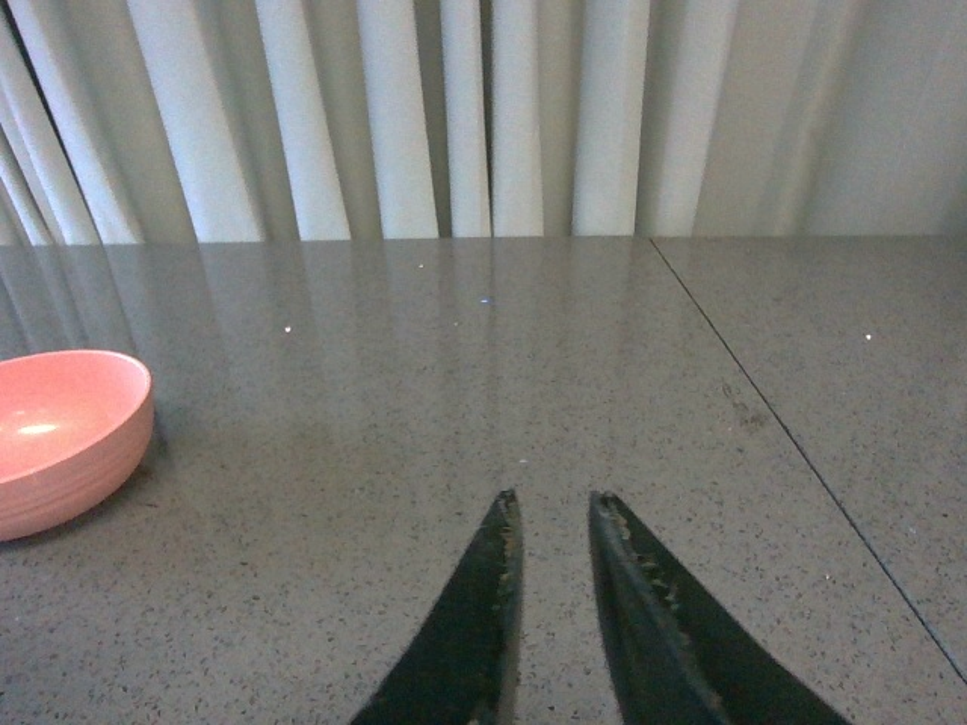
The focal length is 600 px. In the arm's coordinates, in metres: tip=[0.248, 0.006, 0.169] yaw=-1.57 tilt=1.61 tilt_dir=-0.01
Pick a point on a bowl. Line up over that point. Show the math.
Bowl: at (76, 407)
Spot straight below the gripper: below the image
Error right in the image ≈ -0.268 m
Error up in the image ≈ 0.242 m
Image right, in the arm's axes = (cos(yaw), sin(yaw)) = (cos(-1.57), sin(-1.57)) = (0.001, -1.000)
Image up, in the arm's axes = (-sin(yaw), cos(yaw)) = (1.000, 0.001)
Move = error right × image right + error up × image up = -0.268 × (0.001, -1.000) + 0.242 × (1.000, 0.001) = (0.242, 0.268) m
Target = tip + move = (0.248, 0.006) + (0.242, 0.268) = (0.490, 0.274) m
Length of the move = √(0.242² + 0.268²) = 0.361 m
Lined up before moving (within 0.02 m)? 0.361 ≥ 0.02, so no
